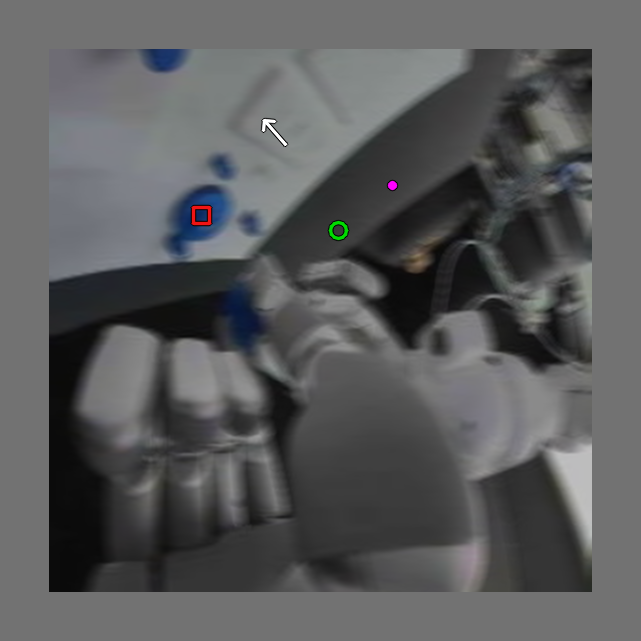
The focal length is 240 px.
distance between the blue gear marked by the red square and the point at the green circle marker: 383 mm
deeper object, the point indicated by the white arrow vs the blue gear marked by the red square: The blue gear marked by the red square
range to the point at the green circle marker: 551 mm
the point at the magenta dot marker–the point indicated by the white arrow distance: 362 mm
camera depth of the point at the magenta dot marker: 467 mm
